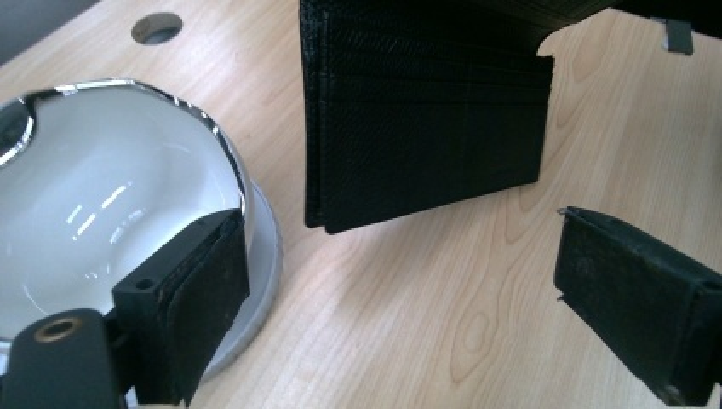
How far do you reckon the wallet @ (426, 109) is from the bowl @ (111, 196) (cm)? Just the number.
19.1
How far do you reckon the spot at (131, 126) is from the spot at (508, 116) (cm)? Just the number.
21.8
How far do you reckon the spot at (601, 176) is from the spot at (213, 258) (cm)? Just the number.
28.9
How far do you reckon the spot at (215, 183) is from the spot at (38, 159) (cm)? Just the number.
8.5
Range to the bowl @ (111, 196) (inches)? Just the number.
8.7
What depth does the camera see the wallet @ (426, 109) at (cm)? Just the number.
17.4
